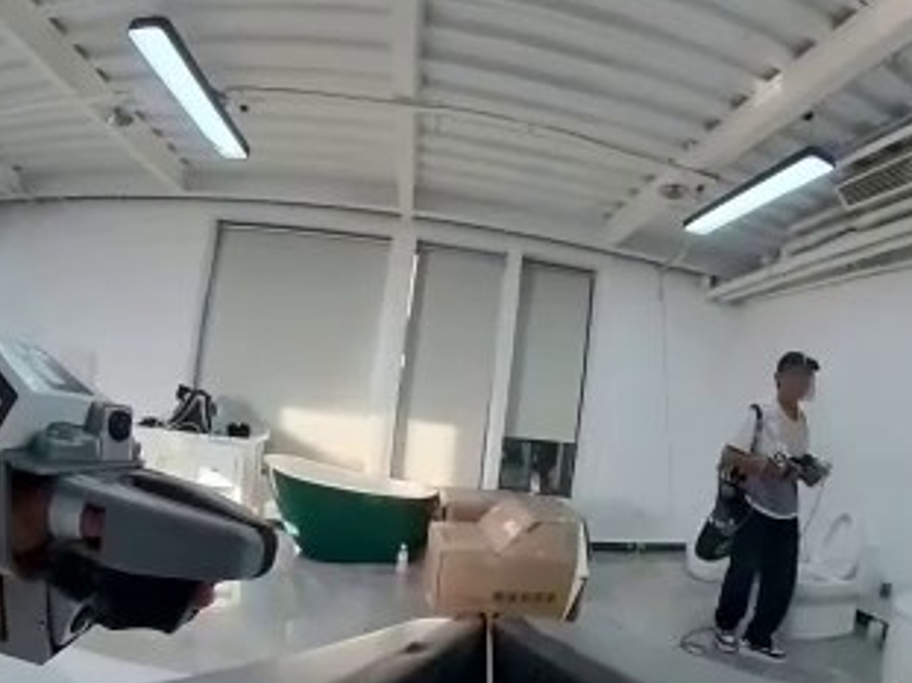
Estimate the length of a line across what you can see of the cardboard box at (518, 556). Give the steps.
Actual span ≈ 87.8 cm
Opposite edges: (426, 556), (587, 556)
Apparent span = 587 - 426 = 161 px
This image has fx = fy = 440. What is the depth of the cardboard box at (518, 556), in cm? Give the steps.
Distance = focal length * actual span / apparent span = 440 * 87.8 / 161 = 240.0 cm
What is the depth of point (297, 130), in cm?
257.6
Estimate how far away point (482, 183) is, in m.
3.20
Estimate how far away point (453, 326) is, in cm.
378.6
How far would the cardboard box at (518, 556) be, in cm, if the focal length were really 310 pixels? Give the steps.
Distance = focal length * actual span / apparent span = 310 * 87.8 / 161 = 169.1 cm
